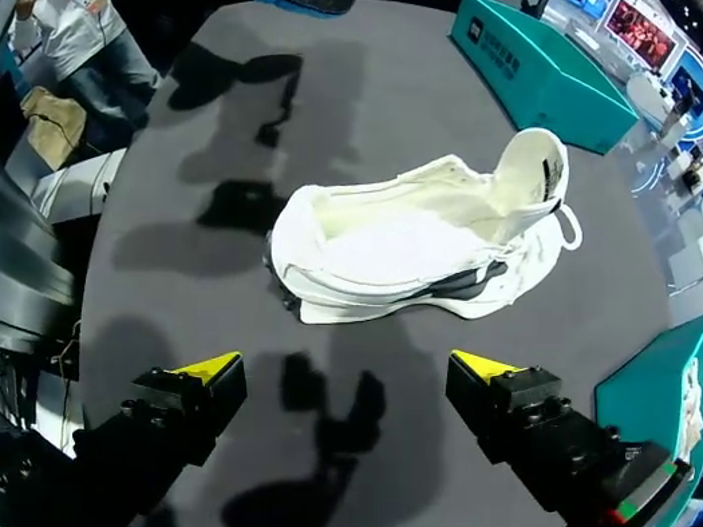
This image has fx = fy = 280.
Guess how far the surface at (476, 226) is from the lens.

Looks like 21.3 centimeters.

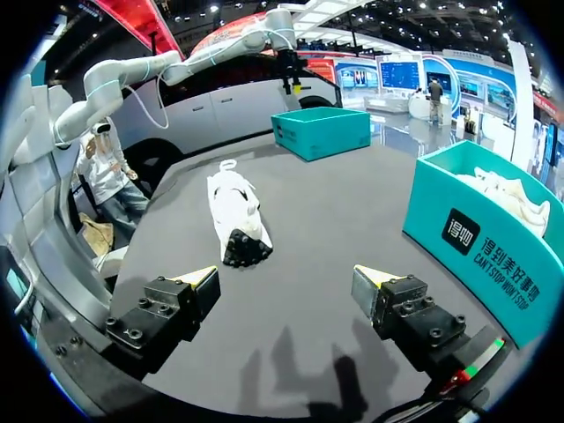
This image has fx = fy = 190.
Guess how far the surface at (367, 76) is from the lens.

Looks like 534.4 centimeters.

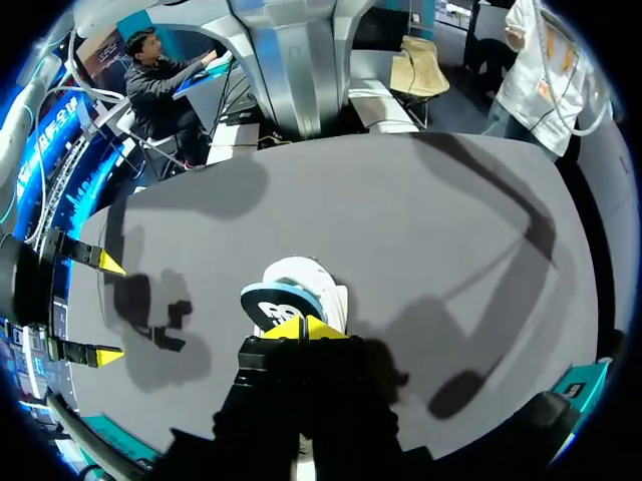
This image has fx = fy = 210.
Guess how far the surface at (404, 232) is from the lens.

Looks like 28.6 centimeters.

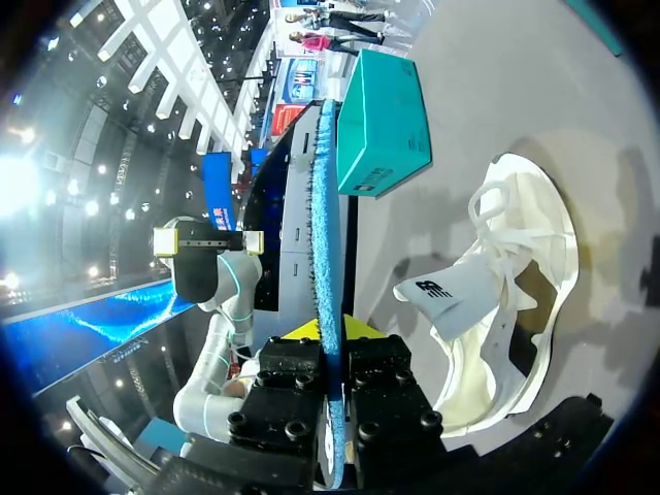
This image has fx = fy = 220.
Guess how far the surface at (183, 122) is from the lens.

Looks like 461.8 centimeters.

